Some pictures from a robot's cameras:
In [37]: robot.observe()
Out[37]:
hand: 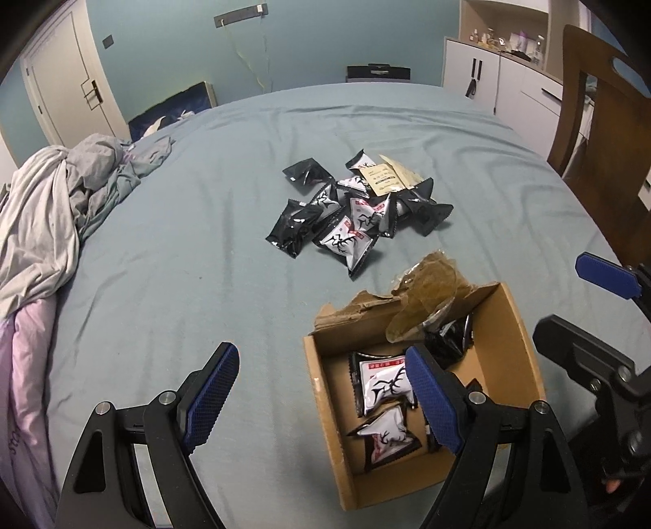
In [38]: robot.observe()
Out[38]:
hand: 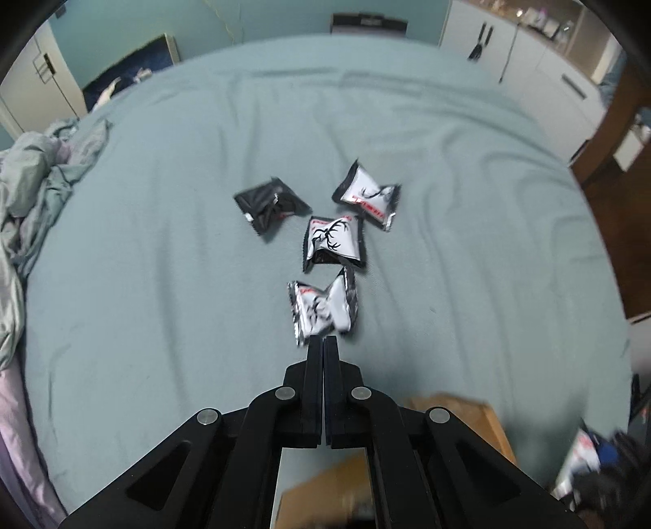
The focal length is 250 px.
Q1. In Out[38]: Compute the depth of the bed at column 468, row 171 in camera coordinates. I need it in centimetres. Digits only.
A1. 28.0

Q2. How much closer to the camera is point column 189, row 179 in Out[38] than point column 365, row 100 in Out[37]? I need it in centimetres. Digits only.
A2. 30.1

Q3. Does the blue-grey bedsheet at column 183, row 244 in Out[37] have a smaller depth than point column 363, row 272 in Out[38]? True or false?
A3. False

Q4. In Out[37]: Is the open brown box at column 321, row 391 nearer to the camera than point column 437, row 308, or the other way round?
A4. open brown box at column 321, row 391

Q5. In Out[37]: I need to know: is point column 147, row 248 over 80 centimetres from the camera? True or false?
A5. False

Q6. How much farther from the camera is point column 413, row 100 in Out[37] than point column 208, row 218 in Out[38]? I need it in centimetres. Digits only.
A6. 33.0

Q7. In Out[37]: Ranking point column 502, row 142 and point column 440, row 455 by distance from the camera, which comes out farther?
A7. point column 502, row 142

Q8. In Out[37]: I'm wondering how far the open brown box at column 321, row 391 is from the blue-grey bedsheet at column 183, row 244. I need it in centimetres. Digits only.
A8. 29.7

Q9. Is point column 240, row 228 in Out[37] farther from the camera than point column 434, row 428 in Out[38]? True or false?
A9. True

